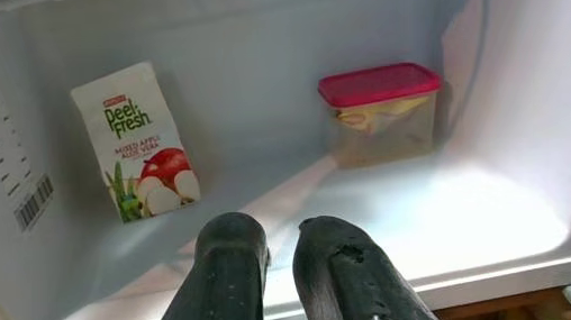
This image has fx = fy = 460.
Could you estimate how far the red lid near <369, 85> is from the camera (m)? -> around 0.41 meters
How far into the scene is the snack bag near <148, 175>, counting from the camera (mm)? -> around 387 millimeters
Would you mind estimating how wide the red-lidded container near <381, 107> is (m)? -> around 0.09 meters
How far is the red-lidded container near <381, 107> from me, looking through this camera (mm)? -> around 390 millimeters
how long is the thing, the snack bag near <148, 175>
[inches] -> around 5 inches
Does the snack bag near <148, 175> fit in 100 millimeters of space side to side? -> yes
